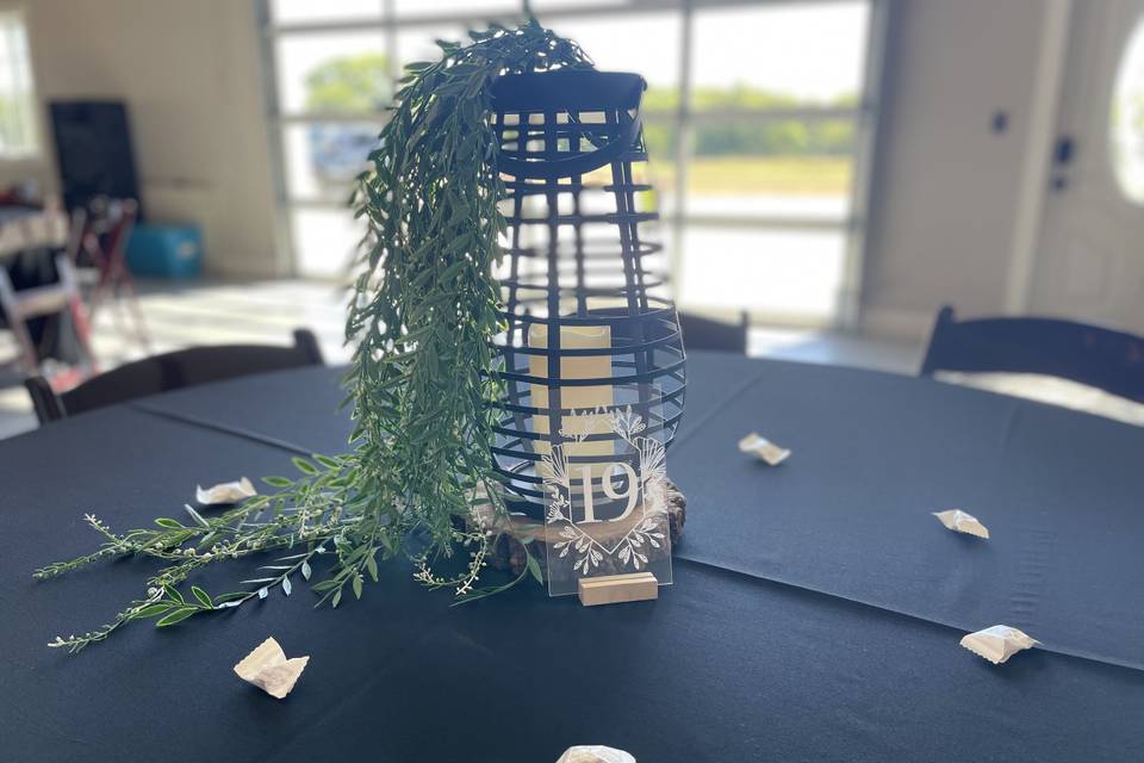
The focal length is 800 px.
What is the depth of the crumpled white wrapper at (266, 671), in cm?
65.3
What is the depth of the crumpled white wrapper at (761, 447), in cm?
111.2
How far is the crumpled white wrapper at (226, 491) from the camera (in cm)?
96.0
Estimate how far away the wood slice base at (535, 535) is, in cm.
80.2
